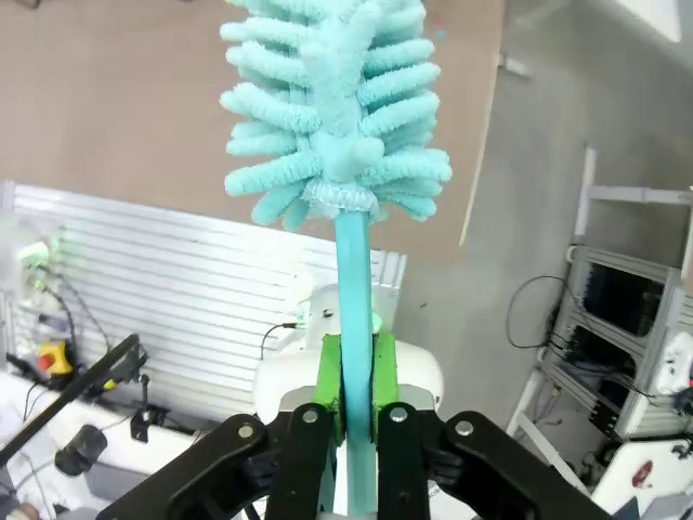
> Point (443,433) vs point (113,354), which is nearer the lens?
Point (443,433).
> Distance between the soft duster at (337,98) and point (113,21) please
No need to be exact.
78 cm.
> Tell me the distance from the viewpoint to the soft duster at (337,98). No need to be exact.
10 cm.
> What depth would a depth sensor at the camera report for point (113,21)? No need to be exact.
56 cm.
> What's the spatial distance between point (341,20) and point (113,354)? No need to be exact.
72 cm.
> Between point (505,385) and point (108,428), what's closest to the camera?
Point (108,428).
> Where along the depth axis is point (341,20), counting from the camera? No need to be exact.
9 cm.
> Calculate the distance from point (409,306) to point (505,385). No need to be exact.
67 cm.
